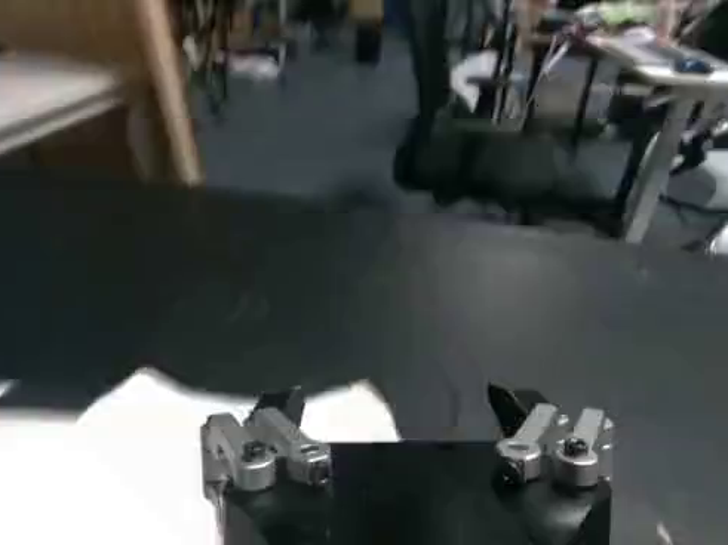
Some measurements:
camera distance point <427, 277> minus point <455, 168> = -1.062 m
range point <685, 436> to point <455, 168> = 1.293 m
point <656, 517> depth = 0.267 m
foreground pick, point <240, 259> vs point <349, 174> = point <240, 259>
